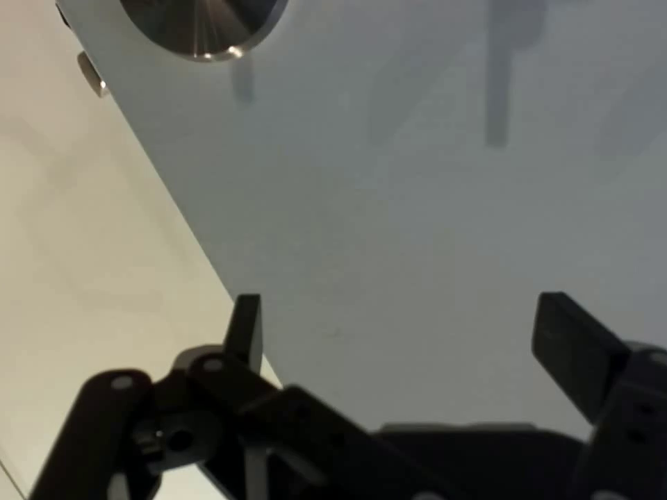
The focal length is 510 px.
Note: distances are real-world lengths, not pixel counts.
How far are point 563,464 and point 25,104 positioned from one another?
971 millimetres

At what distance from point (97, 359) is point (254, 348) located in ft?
3.311

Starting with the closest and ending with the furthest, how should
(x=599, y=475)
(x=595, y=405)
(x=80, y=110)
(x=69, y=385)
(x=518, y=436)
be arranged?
(x=599, y=475), (x=518, y=436), (x=595, y=405), (x=80, y=110), (x=69, y=385)

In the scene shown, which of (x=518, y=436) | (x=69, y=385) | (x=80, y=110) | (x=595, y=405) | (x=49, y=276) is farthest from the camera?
(x=69, y=385)

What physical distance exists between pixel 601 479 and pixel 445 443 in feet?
0.085

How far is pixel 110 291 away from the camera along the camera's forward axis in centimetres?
90.7

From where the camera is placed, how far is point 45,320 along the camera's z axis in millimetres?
1043

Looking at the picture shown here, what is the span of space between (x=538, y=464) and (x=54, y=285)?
42.06 inches

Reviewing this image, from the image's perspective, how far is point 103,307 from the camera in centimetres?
93.6

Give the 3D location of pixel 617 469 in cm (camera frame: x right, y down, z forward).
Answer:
(4.1, 3.2, 7.7)

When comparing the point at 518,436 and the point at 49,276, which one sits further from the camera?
the point at 49,276

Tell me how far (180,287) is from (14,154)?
0.405 m

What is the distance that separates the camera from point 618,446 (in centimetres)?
8.3

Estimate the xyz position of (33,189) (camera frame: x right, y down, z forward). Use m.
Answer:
(-0.550, -0.110, 0.902)

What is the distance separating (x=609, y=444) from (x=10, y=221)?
1123mm

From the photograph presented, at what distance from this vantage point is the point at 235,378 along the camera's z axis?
4.30 inches

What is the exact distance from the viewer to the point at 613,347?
12.9 cm

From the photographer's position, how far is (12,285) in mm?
1053

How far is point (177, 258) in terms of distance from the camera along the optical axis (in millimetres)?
799

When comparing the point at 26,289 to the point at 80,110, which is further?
the point at 26,289

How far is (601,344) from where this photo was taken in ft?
0.426

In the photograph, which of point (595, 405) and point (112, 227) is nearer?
point (595, 405)

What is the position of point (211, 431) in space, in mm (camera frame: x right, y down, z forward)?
(-28, 41, 114)
